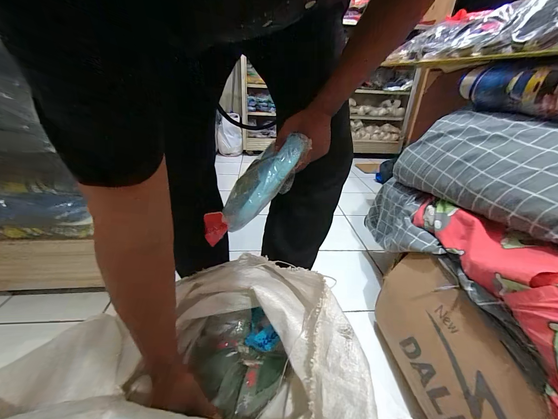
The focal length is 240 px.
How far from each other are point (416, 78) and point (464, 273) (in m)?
2.324

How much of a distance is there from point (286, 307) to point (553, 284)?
0.374 m

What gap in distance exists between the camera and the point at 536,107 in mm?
504

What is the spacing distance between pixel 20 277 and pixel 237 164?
5.487 ft

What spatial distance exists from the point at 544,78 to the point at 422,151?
0.880 ft

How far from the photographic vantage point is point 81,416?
25.2 cm

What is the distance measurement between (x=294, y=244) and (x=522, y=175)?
45.8 centimetres

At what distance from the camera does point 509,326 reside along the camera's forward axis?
14.67 inches

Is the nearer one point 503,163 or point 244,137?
point 503,163

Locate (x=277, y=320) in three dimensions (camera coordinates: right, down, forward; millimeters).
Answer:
(-2, 185, 400)

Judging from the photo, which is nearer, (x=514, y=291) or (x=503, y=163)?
(x=514, y=291)

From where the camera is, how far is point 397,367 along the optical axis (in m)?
0.567

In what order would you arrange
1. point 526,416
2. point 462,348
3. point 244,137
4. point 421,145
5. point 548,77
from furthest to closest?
point 244,137
point 421,145
point 548,77
point 462,348
point 526,416

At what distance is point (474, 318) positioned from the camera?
0.427 metres

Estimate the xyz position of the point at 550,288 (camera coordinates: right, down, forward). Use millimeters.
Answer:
(372, 108, 327)

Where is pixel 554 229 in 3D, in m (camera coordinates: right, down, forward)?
(0.416, 0.030, 0.361)

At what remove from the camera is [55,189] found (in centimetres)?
66.1

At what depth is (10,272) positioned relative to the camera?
2.146 feet

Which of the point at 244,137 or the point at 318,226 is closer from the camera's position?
the point at 318,226

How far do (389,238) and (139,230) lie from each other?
26.88 inches

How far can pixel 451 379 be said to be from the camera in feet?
1.402

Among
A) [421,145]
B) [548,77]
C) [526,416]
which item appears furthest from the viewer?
[421,145]

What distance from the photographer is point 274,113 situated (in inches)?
86.65
